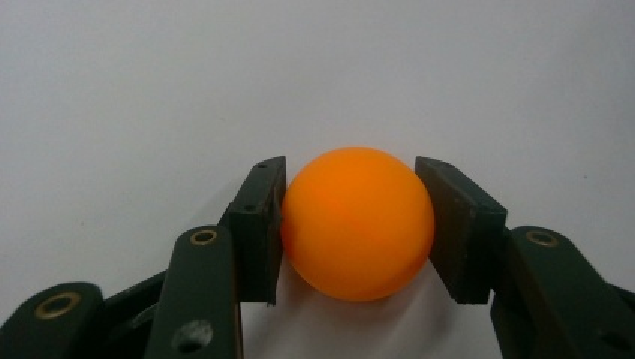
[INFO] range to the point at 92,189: 0.115 m.
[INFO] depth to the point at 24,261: 0.103 m.
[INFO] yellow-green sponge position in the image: Not visible.
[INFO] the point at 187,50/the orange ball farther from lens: The point at 187,50.
